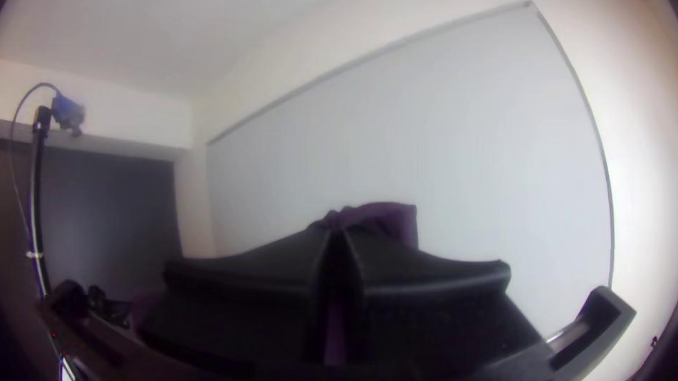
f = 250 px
depth of the spot at column 396, row 100
About 30.6 inches
depth of the spot at column 258, row 109
About 42.4 inches
depth of the spot at column 434, row 23
About 27.0 inches
